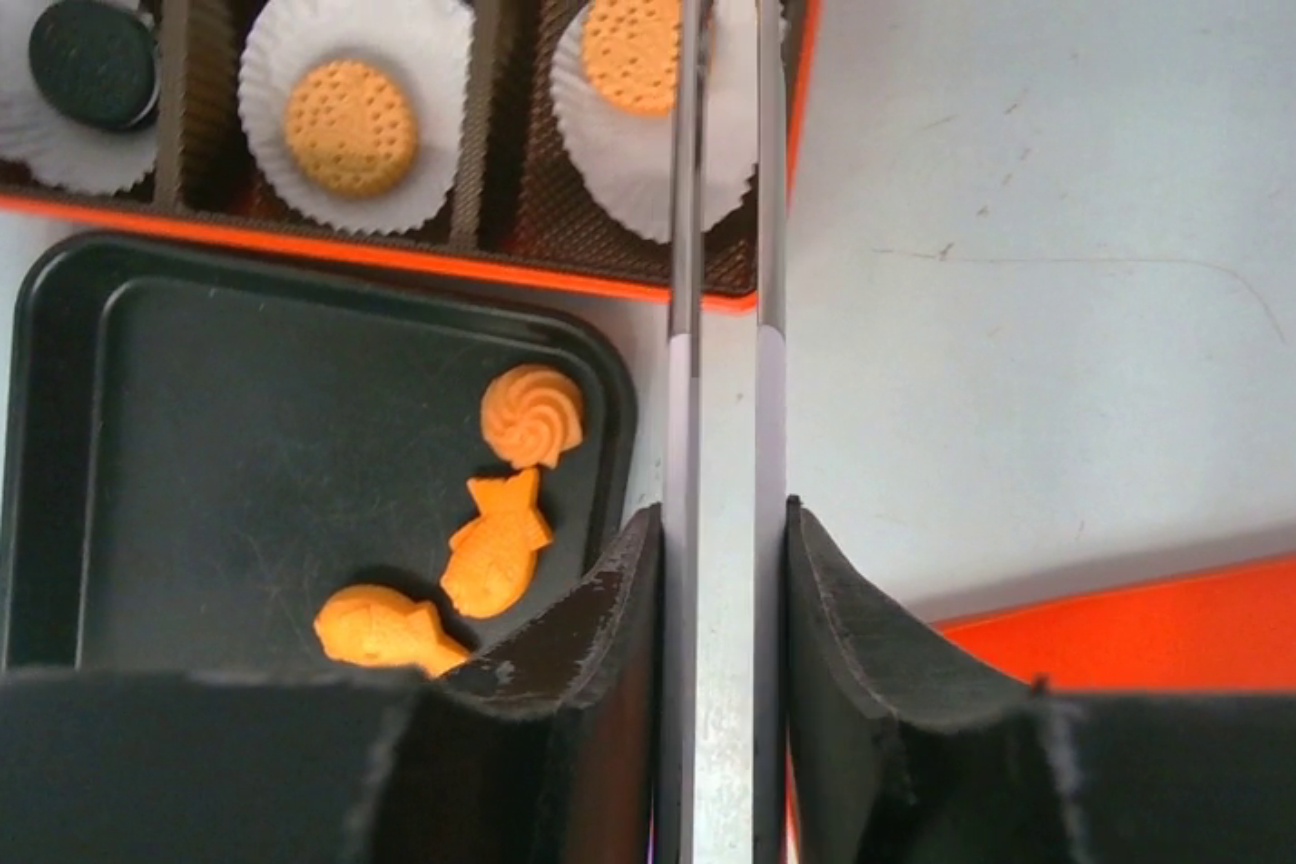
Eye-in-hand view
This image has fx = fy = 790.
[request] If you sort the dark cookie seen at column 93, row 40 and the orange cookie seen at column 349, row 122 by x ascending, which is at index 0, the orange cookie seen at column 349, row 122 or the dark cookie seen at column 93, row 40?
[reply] the dark cookie
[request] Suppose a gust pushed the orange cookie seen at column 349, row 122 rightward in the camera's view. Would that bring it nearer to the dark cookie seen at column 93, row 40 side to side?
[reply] no
